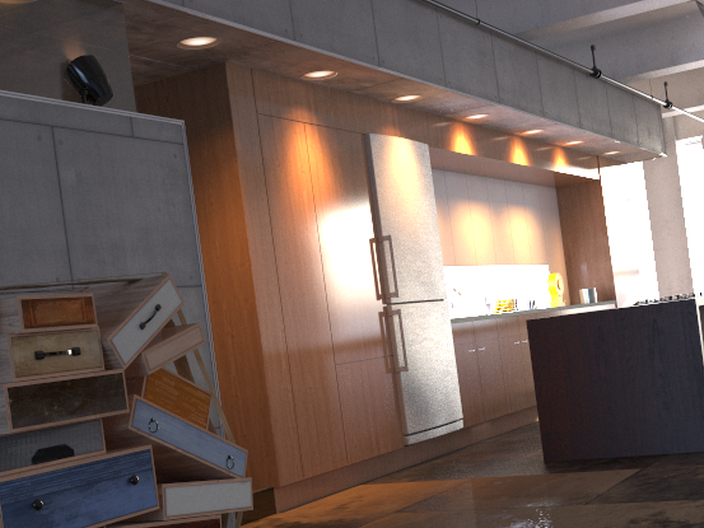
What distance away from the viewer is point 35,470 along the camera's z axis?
3521 mm

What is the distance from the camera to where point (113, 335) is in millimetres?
3844

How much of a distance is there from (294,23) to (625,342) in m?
2.86

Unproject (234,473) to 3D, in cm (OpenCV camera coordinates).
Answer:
(-45, 82, 436)

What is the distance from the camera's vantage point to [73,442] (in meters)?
3.72

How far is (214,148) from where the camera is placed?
690cm

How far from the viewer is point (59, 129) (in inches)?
192

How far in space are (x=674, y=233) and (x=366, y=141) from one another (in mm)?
10819

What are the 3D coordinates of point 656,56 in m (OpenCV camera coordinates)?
(3.31, -2.25, 12.29)

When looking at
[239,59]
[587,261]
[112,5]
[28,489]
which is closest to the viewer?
[28,489]

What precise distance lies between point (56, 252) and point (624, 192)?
9.97 metres

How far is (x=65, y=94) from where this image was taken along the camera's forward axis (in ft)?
16.8

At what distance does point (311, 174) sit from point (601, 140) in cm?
521

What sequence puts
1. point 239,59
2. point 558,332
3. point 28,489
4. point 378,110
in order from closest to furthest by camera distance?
point 28,489 < point 239,59 < point 558,332 < point 378,110

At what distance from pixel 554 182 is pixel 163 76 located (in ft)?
21.4

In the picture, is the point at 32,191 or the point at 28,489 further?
the point at 32,191

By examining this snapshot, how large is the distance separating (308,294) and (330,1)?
71.5 inches

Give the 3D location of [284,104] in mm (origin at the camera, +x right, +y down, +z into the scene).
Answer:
(-429, -1014, 7348)

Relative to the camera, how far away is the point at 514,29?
10.0m

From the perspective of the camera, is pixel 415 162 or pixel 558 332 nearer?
pixel 558 332

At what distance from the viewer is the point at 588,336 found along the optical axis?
727cm

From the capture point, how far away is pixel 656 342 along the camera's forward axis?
7047 mm
